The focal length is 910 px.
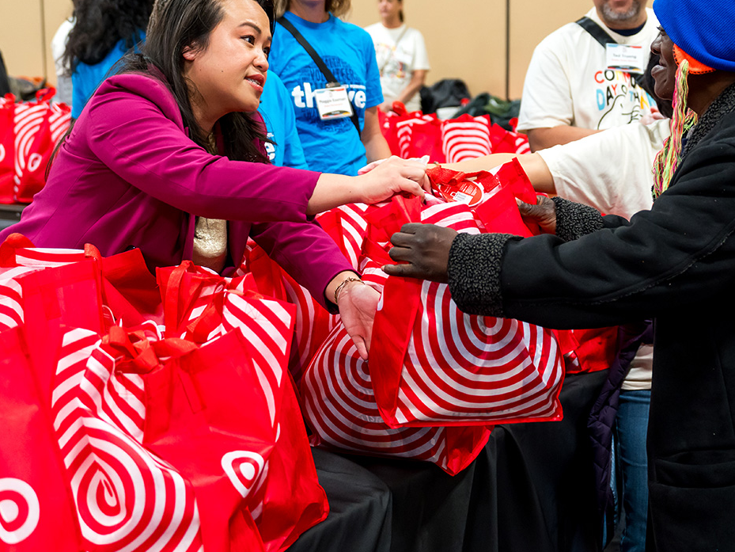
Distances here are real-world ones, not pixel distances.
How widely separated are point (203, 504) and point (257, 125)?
0.98m

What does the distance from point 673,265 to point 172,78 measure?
3.03ft

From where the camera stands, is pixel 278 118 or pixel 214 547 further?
pixel 278 118

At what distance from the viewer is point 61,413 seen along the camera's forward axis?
1059 mm

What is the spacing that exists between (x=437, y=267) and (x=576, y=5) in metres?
6.54

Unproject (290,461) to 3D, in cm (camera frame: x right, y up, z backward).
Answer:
(-10, -25, -123)

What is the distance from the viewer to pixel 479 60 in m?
7.66

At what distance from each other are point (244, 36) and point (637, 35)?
1859mm

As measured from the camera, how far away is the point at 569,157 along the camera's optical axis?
1.91m

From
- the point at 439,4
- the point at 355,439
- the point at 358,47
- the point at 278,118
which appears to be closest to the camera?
the point at 355,439

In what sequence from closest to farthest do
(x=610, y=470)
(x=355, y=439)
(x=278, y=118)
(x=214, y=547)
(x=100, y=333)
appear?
(x=214, y=547) < (x=100, y=333) < (x=355, y=439) < (x=610, y=470) < (x=278, y=118)

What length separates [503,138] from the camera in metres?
3.30

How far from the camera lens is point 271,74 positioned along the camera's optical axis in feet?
8.92

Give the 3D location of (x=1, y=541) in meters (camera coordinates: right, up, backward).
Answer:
(-0.38, -0.27, -0.96)

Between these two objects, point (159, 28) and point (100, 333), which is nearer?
point (100, 333)

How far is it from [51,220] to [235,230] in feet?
1.06

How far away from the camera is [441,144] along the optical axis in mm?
3359

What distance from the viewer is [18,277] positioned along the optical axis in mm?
1213

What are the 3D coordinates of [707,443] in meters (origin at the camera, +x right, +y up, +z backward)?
(0.47, -0.23, -1.24)

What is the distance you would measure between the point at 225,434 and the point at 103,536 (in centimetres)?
18

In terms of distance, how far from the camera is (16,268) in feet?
4.19

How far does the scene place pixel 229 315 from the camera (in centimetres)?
119

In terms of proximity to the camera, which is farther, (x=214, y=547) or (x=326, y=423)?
(x=326, y=423)
